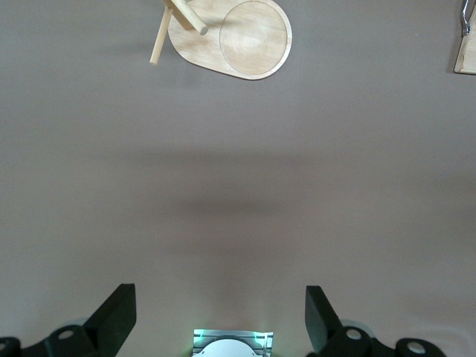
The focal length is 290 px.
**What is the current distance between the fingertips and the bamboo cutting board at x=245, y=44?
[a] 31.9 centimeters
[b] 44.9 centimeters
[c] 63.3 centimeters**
b

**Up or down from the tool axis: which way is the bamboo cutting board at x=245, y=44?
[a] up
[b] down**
a

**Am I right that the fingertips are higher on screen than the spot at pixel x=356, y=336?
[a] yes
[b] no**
a

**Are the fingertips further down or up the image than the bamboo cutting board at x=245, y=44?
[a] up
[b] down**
b

